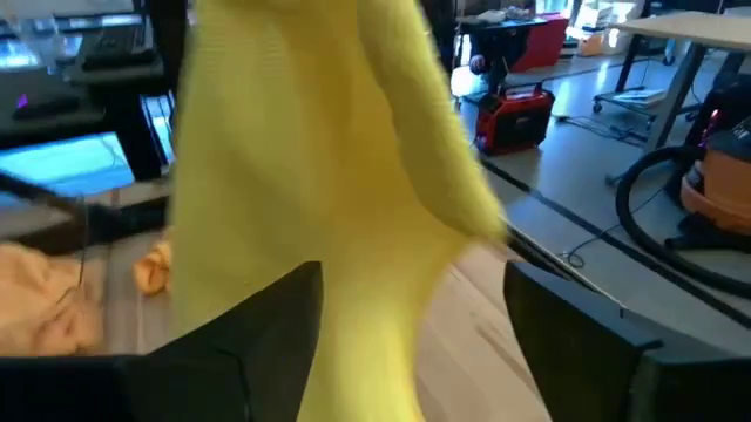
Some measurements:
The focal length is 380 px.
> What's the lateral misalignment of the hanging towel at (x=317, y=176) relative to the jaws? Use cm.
Left 3 centimeters.
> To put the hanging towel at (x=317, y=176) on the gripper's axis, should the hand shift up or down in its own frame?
Up.
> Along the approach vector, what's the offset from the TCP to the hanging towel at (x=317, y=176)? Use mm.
30 millimeters.
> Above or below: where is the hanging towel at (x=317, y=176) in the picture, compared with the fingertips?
Above.
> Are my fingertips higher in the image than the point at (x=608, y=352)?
Yes.
